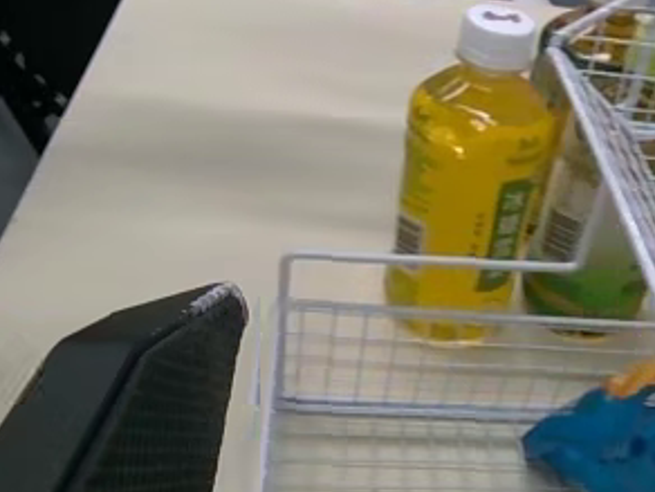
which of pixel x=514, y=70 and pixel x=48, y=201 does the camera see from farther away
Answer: Pixel x=48, y=201.
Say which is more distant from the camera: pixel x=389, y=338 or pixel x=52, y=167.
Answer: Pixel x=52, y=167.
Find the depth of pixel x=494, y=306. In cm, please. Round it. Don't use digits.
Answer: Forty-three centimetres.
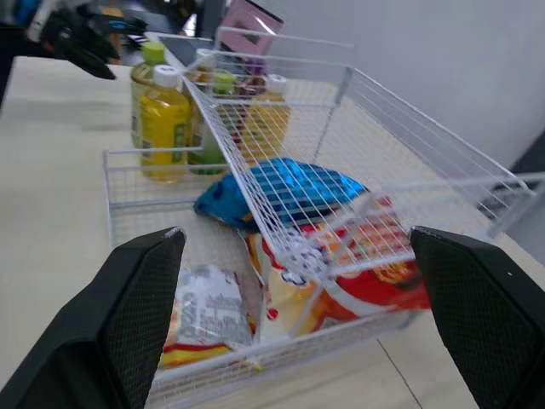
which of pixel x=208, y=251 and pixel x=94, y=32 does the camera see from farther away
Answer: Pixel x=94, y=32.
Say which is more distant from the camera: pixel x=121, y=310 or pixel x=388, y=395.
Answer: Pixel x=388, y=395.
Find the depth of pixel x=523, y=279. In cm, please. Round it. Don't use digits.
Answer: Seven centimetres.
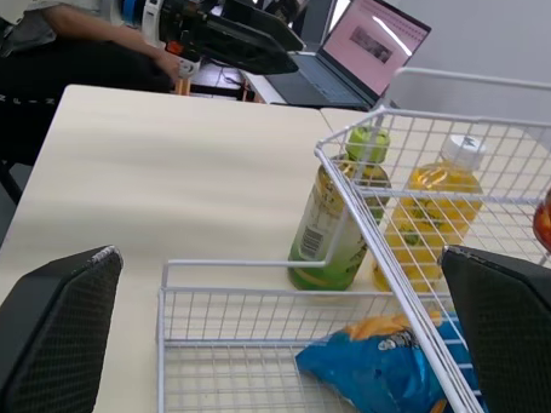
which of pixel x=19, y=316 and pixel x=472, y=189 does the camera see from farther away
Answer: Pixel x=472, y=189.
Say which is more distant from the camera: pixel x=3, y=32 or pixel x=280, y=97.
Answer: Pixel x=280, y=97.
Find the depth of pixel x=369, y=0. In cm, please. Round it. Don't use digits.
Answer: One hundred twenty-three centimetres.
